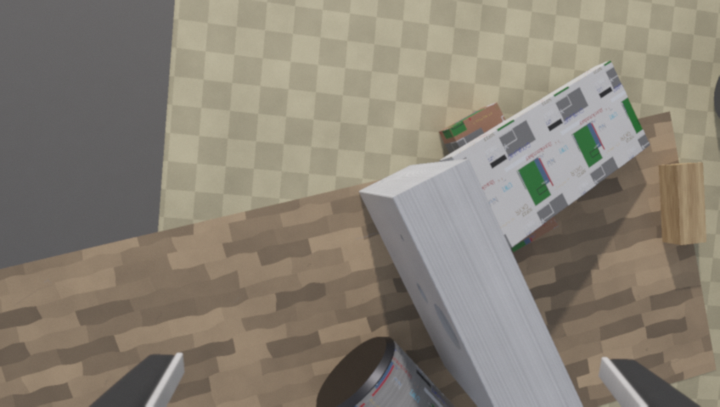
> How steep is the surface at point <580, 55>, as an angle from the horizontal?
0°
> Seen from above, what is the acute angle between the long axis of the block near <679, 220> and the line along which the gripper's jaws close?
84°
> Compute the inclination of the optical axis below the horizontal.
82°
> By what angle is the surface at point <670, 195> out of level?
90°
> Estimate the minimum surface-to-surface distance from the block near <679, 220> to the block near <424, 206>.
0.17 m
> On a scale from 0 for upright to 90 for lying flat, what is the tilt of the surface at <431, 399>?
35°
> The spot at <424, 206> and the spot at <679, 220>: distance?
0.26 m
